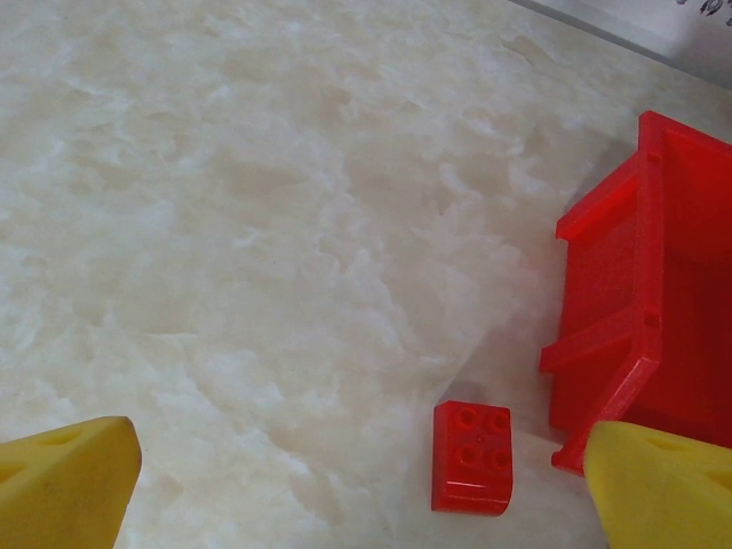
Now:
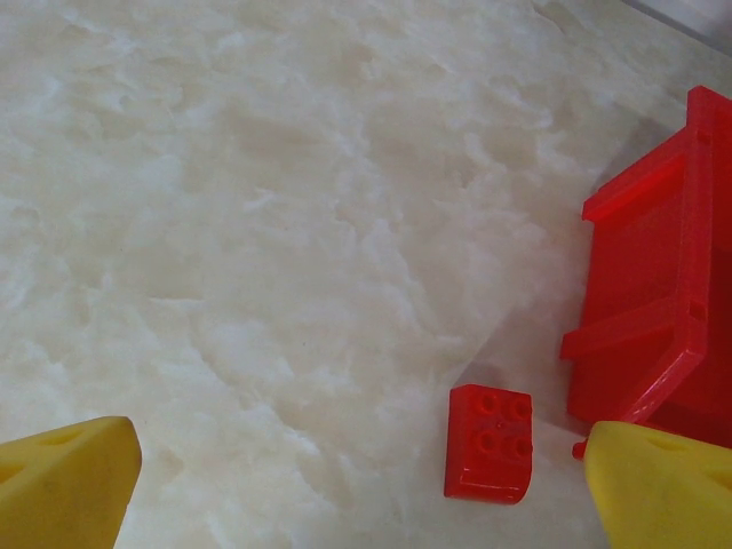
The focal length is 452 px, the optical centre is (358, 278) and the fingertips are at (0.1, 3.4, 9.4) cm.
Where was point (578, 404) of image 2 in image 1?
[556, 414]
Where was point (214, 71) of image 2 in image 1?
[204, 122]
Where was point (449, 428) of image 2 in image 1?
[434, 444]
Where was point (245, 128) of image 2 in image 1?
[233, 172]
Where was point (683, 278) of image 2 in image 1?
[638, 289]
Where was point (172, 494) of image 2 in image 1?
[171, 517]
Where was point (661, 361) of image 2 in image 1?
[622, 369]
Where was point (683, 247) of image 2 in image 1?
[637, 260]
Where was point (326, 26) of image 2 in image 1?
[307, 74]
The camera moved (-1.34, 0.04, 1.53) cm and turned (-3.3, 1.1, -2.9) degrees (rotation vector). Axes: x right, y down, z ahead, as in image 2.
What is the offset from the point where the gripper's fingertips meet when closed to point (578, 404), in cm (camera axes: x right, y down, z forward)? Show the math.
In image 1: (556, 414)
Lens distortion: small
Without the rotation = (556, 414) rotated by (3.3, -1.1, 2.9) degrees = (536, 394)
Parallax in x = 536 - 578 = -42 px
Pixels from centre = 536 - 358 = 178 px
Depth = (focal length * move right - pixels from centre * move ahead) / parallax = (452 * (-1.34) - 178 * 1.53) / (-42) = (-605.68 - 272.34) / (-42) = -878.02 / (-42) = 20.9 cm
Right of the camera = (x - centre x) * depth / focal length = (578 - 358) * 20.9 / 452 = 10.2 cm
Down from the camera = (y - centre y) * depth / focal length = (404 - 278) * 20.9 / 452 = 5.8 cm
Offset = (right, down, depth) - fingertips = (10.2, 5.8, 20.9) - (0.1, 3.4, 9.4) = (10.1, 2.4, 11.5) cm
Between the fingers? no
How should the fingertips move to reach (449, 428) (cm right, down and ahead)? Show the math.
In image 1: (434, 444)
Lens distortion: small
Without the rotation = (434, 444) rotated by (3.3, -1.1, 2.9) degrees = (416, 418)
Parallax in x = 416 - 449 = -33 px
Pixels from centre = 416 - 358 = 58 px
Depth = (focal length * move right - pixels from centre * move ahead) / parallax = (452 * (-1.34) - 58 * 1.53) / (-33) = (-605.68 - 88.74) / (-33) = -694.42 / (-33) = 21.0 cm
Right of the camera = (x - centre x) * depth / focal length = (449 - 358) * 21.0 / 452 = 4.2 cm
Down from the camera = (y - centre y) * depth / focal length = (428 - 278) * 21.0 / 452 = 7.0 cm
Offset = (right, down, depth) - fingertips = (4.2, 7.0, 21.0) - (0.1, 3.4, 9.4) = (4.1, 3.6, 11.6) cm
Between the fingers? no
